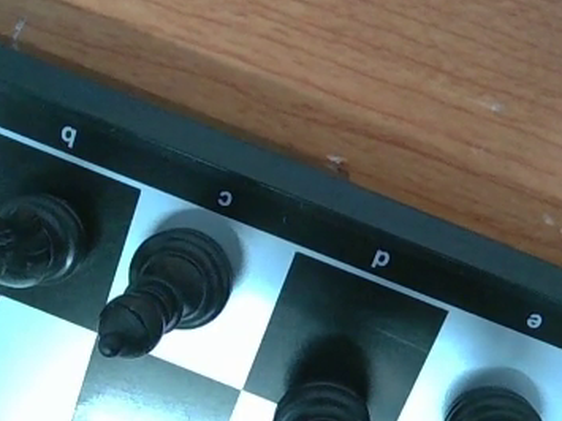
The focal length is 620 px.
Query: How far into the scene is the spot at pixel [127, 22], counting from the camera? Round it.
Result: 13 centimeters.
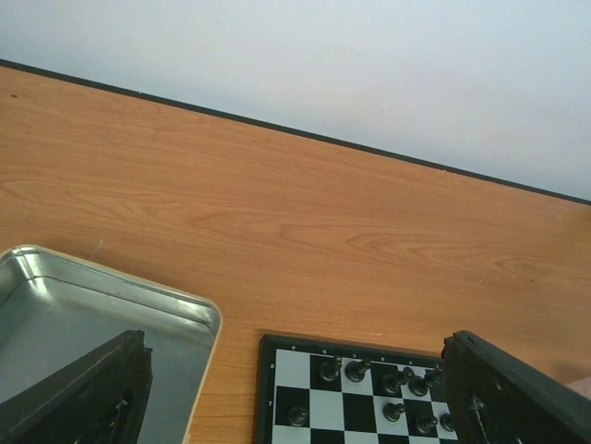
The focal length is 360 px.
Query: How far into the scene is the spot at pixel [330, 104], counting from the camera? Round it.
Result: 58 centimeters.
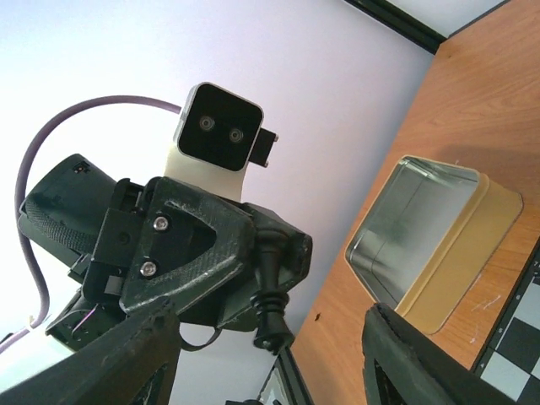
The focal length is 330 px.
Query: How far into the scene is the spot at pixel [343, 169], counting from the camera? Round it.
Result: 73 centimeters.
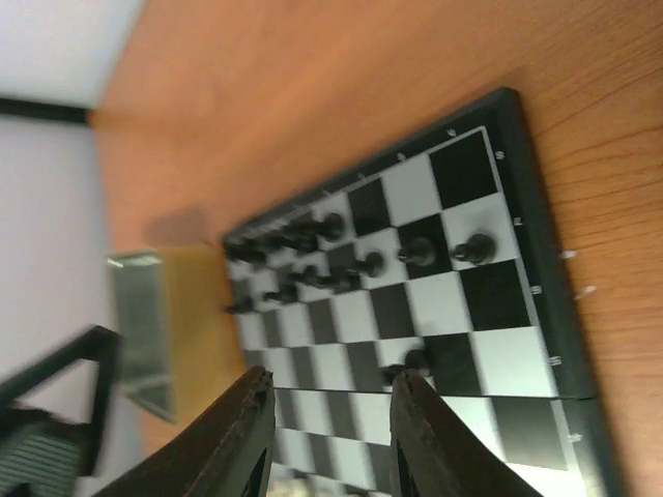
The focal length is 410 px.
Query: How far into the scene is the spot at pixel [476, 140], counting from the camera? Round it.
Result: 19 centimeters.
